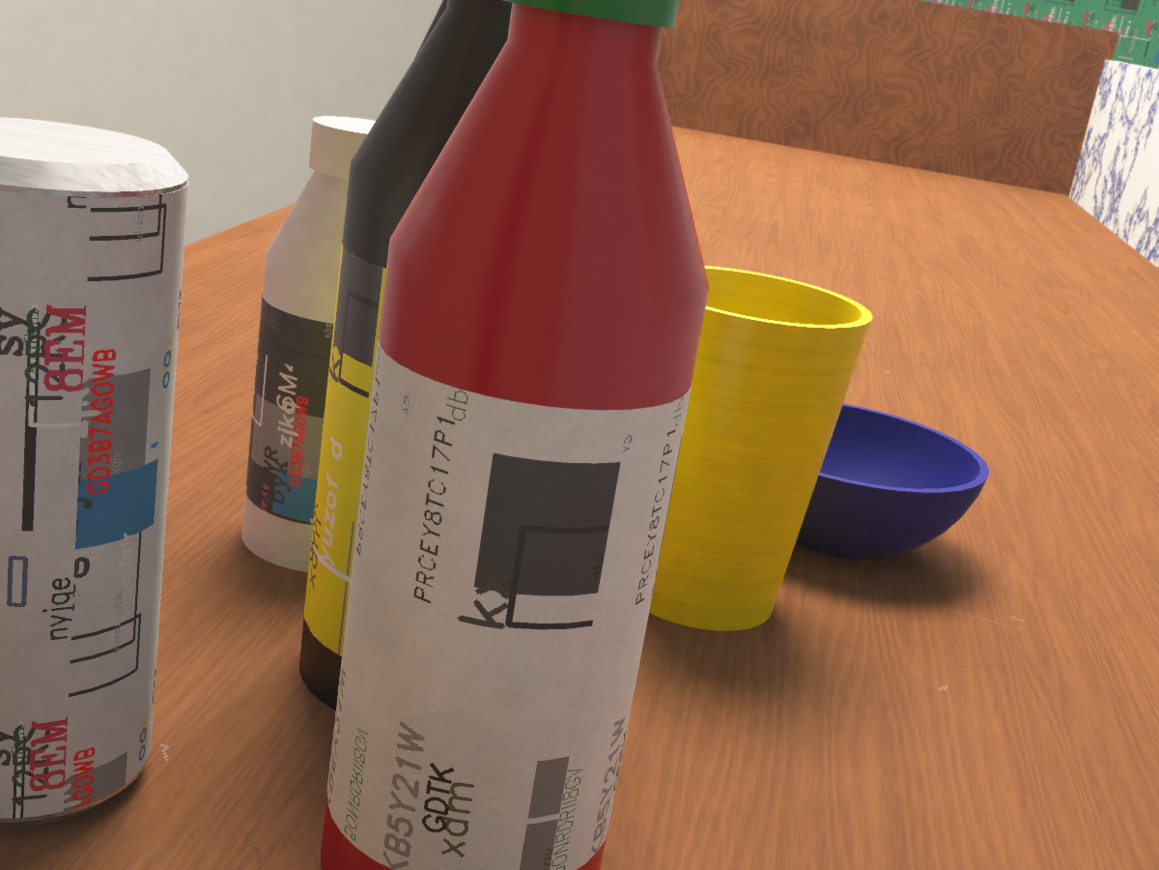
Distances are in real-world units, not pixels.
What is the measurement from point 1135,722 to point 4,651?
12.00 inches

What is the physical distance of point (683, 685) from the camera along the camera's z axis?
1.260 ft

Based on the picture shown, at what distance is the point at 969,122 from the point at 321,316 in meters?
1.515

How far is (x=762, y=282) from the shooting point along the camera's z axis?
44.1 cm

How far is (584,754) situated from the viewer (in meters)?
0.263

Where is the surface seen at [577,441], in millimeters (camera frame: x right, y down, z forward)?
(0, 1, 236)

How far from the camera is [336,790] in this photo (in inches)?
10.82

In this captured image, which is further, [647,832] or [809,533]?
[809,533]

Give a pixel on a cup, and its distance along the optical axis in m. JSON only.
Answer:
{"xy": [752, 444], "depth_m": 0.394}

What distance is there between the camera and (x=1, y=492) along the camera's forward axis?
0.838 ft

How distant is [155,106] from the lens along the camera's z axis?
3582mm

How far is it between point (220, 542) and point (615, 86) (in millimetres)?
241

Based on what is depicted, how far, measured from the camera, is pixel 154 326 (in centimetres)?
26.3

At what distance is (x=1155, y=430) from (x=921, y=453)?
25.8 cm

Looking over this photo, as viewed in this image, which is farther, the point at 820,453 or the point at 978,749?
the point at 820,453

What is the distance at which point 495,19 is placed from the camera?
0.304 meters

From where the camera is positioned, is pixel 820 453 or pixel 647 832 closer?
pixel 647 832

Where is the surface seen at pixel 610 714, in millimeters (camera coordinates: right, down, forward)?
(6, 52, 265)
